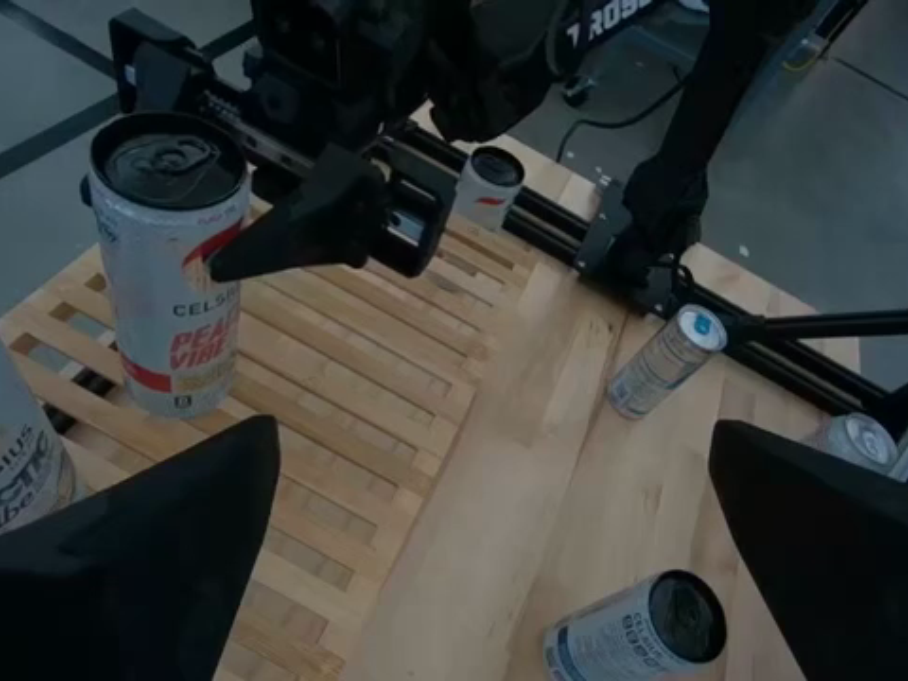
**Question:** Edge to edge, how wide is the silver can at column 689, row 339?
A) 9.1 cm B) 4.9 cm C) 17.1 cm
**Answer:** B) 4.9 cm

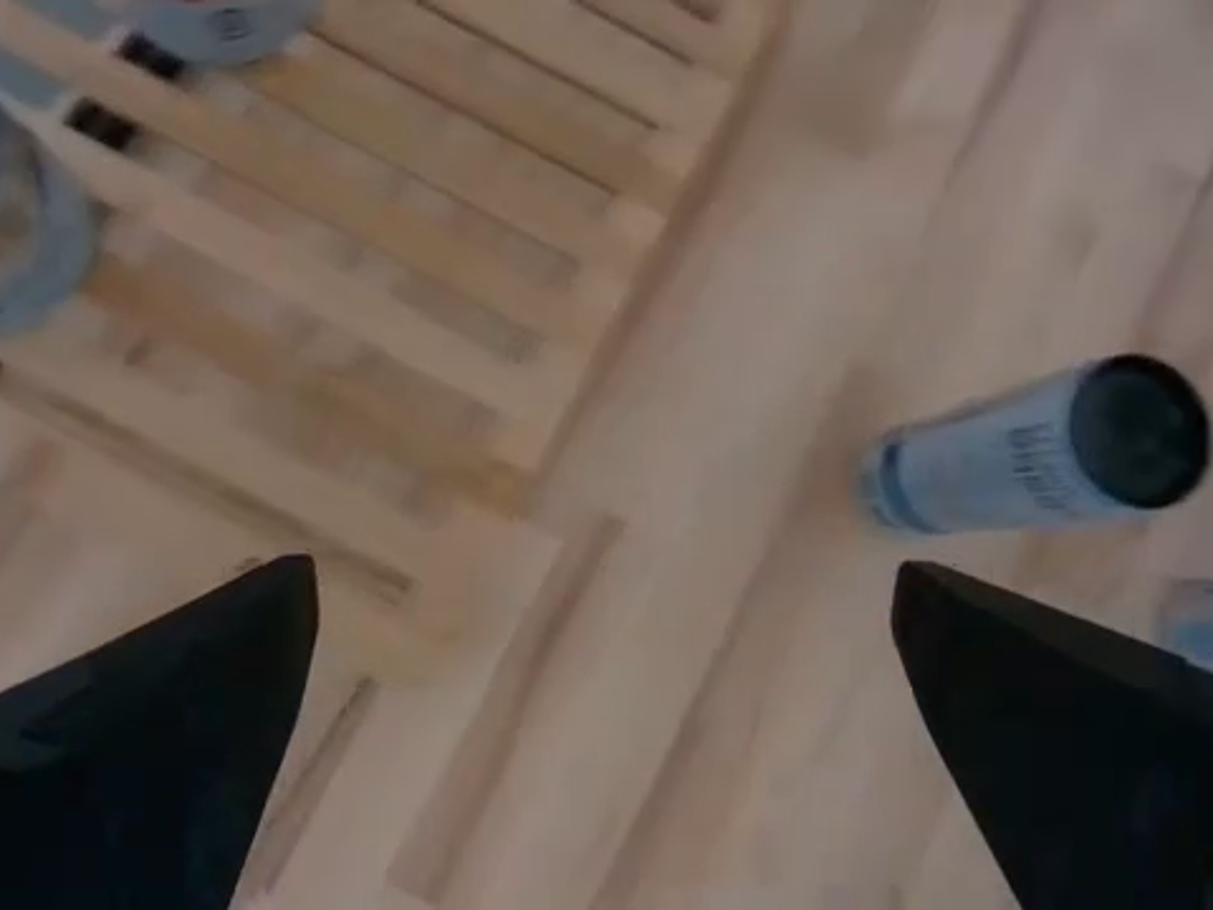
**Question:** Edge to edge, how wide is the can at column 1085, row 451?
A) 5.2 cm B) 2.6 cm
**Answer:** A) 5.2 cm

